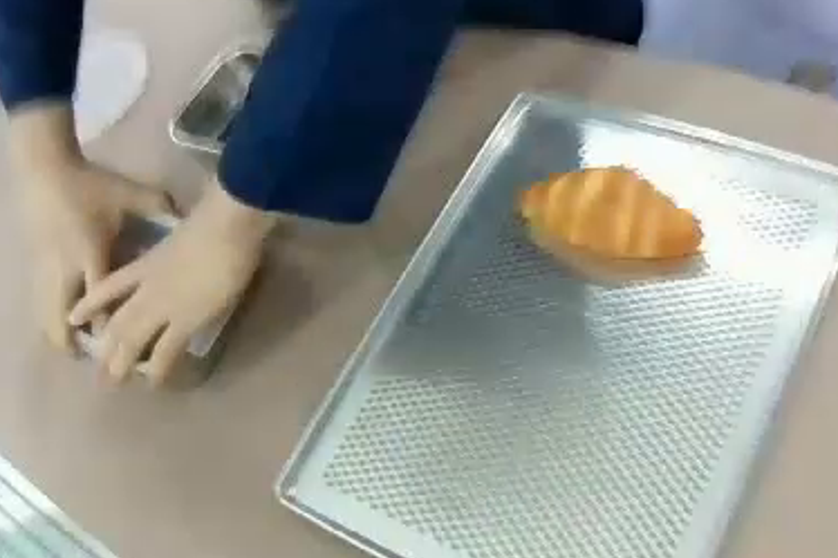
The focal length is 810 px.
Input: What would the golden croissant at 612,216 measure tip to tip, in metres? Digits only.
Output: 0.132
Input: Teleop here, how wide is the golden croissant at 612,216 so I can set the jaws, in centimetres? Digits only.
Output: 7.2
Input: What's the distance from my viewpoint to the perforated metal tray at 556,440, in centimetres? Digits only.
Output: 56.0
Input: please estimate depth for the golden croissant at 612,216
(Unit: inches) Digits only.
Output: 22.7
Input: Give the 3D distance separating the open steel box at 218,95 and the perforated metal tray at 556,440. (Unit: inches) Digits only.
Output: 20.2
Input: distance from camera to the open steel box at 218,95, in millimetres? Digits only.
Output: 765
